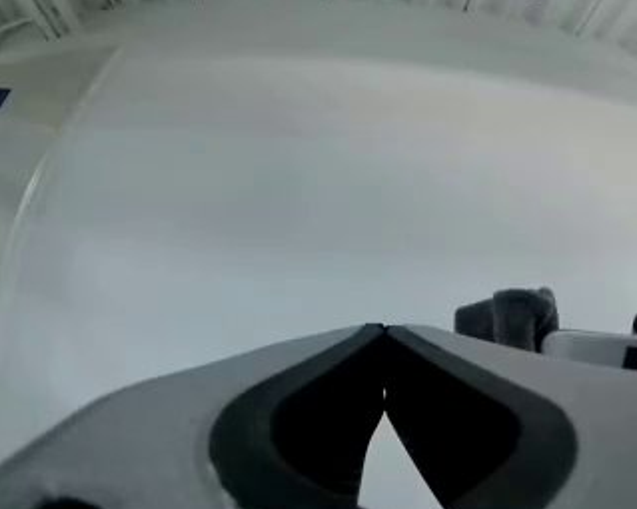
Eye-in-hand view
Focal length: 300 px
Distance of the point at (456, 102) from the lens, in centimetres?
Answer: Estimated at 90.0 cm.
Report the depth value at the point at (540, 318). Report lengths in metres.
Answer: Around 0.153 m.
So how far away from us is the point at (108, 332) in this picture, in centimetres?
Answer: About 80.0 cm from the camera.
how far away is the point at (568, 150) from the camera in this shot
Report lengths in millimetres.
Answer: Close to 805 mm.
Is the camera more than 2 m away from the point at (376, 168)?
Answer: no
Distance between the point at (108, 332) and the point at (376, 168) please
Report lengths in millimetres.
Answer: Approximately 895 mm.
